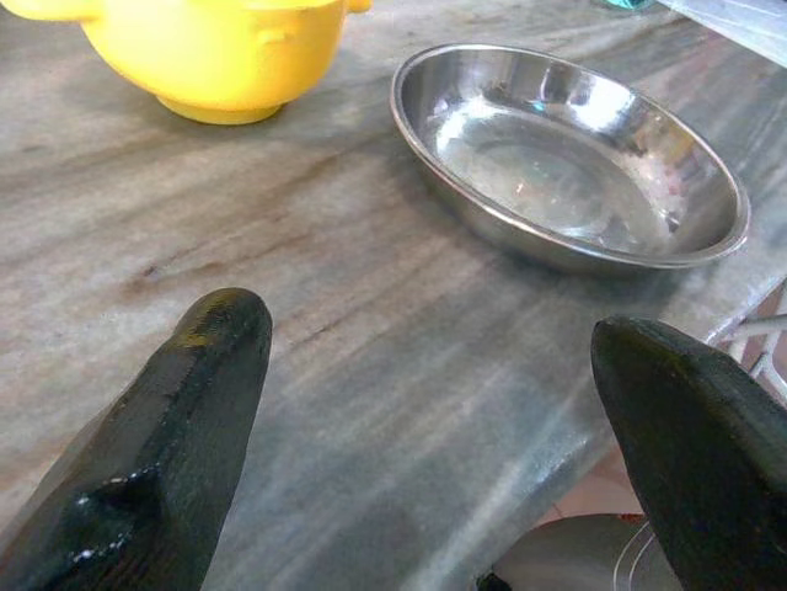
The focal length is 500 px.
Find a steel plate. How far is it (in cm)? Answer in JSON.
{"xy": [579, 155], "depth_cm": 24.4}
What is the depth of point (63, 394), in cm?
11.8
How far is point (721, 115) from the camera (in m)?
0.337
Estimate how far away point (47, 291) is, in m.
0.135
